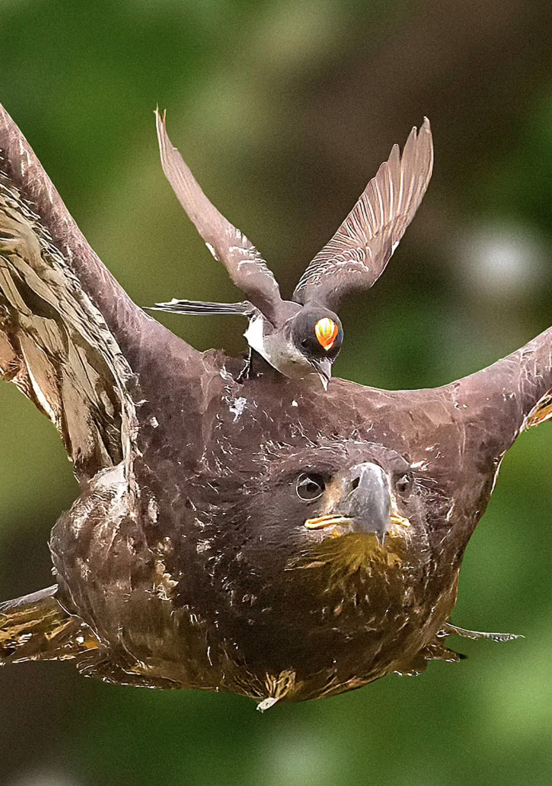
Find which of point <428, 39> and the small bird perched on eagle's back at <324, 276> lies farther from the camera. Return JSON. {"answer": "point <428, 39>"}
For point <296, 197> and point <32, 243>, whose distance to the camera is larger? Return JSON. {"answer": "point <296, 197>"}
How far away from the viewer does point <156, 469> sit? Give it in cm. Return JSON. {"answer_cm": 83.0}
What is the Euclidean distance between the small bird perched on eagle's back at <324, 276> and point <296, 197>? Give it in cm. Return JSON. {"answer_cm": 28.9}
Please give distance of point <428, 39> from point <156, 469>. Give it in cm. Return JSON. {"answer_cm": 34.1}
